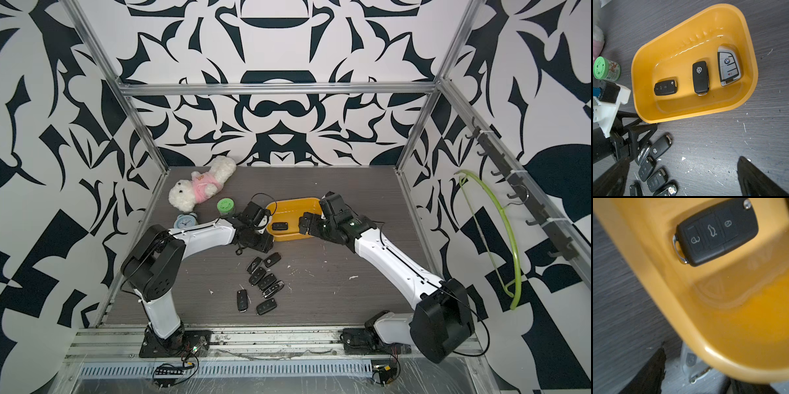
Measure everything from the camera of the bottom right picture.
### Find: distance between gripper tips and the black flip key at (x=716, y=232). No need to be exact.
Approx. 9 cm

